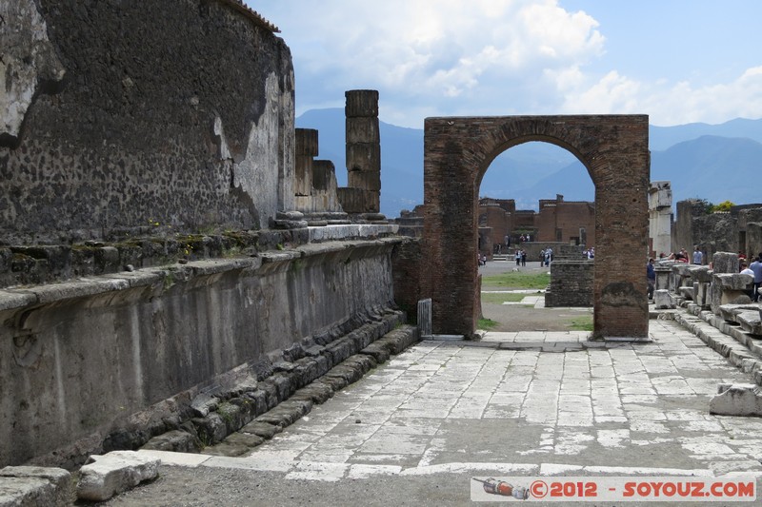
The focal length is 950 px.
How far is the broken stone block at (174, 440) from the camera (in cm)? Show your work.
Edges: (144, 444), (201, 448)
Actual size ≈ 37.4 cm
Size in the image = √((201 - 144)² + (448 - 444)²) = 57 px
Depth = focal length × actual size / size in the image = 950 × 37.4 / 57 = 623.3 cm
